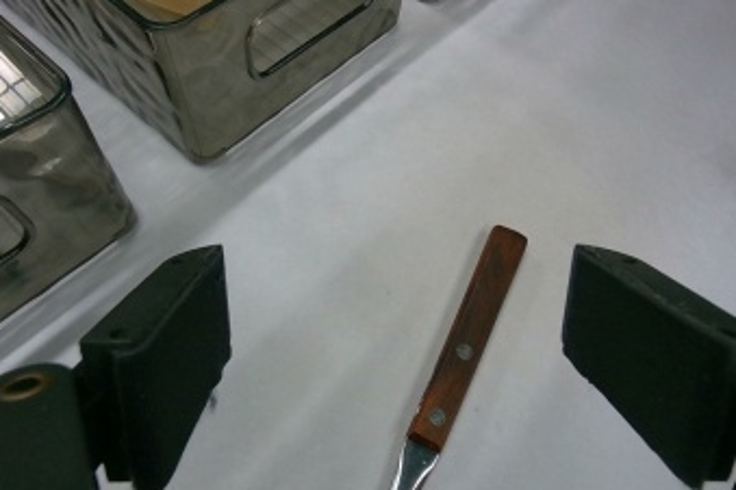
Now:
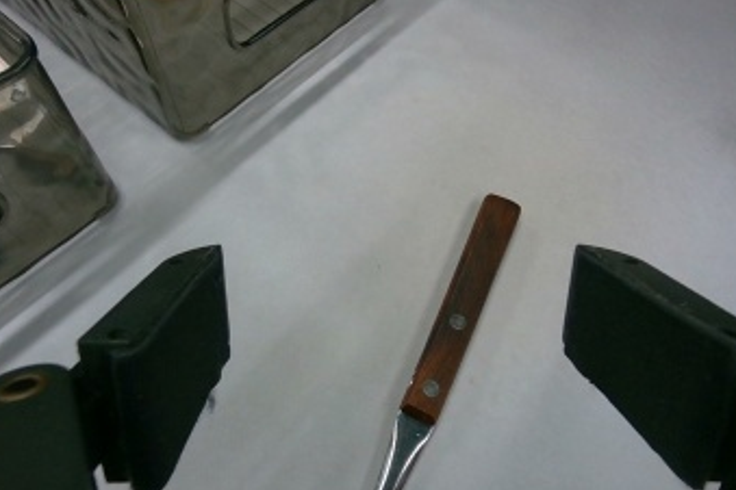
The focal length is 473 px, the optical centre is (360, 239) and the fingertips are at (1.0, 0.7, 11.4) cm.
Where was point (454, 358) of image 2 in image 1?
[460, 387]
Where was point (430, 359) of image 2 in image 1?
[436, 388]
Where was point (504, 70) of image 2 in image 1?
[513, 102]
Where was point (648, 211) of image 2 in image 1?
[651, 244]
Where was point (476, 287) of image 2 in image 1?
[483, 317]
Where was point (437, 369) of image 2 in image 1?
[443, 398]
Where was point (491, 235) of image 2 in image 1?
[498, 266]
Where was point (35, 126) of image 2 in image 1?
[65, 156]
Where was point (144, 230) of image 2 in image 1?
[160, 252]
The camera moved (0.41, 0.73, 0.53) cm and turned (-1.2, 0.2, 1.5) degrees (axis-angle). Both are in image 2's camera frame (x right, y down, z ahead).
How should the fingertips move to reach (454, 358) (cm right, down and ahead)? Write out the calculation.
Match in image 1: (460, 387)
Lens distortion: small, but the point shifts too little to triangulate reliably
Depth by eye ≈ 16.9 cm
Right of the camera = (x - centre x) × depth / focal length = (454 - 360) × 16.9 / 473 = 3.4 cm
Down from the camera = (y - centre y) × depth / focal length = (358 - 239) × 16.9 / 473 = 4.3 cm
Offset = (right, down, depth) - fingertips = (3.4, 4.3, 16.9) - (1.0, 0.7, 11.4) = (2.4, 3.6, 5.5) cm
Between the fingers? no
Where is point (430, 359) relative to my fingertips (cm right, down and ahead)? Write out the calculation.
Match in image 1: (436, 388)
Lens distortion: small, but the point shifts too little to triangulate reliably
Depth by eye ≈ 16.7 cm
Right of the camera = (x - centre x) × depth / focal length = (430 - 360) × 16.7 / 473 = 2.5 cm
Down from the camera = (y - centre y) × depth / focal length = (359 - 239) × 16.7 / 473 = 4.2 cm
Offset = (right, down, depth) - fingertips = (2.5, 4.2, 16.7) - (1.0, 0.7, 11.4) = (1.5, 3.5, 5.3) cm
Between the fingers? no
